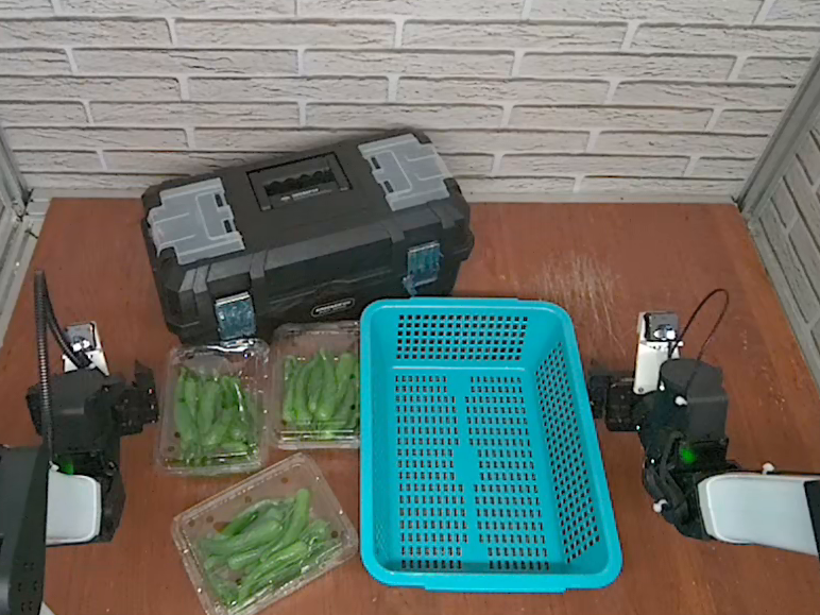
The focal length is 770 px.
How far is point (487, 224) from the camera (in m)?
1.21
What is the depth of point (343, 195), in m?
1.00
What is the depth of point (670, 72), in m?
1.10
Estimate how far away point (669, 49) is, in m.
1.07
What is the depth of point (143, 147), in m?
1.20
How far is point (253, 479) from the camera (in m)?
0.87
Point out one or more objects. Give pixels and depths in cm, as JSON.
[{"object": "teal plastic basket", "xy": [481, 457], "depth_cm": 94.9}, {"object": "black plastic toolbox", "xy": [314, 237], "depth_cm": 95.6}]
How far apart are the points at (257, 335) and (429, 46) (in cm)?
46.4
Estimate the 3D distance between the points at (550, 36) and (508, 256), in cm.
32.1
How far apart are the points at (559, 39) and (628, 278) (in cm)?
36.1
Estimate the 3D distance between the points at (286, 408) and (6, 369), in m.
0.39
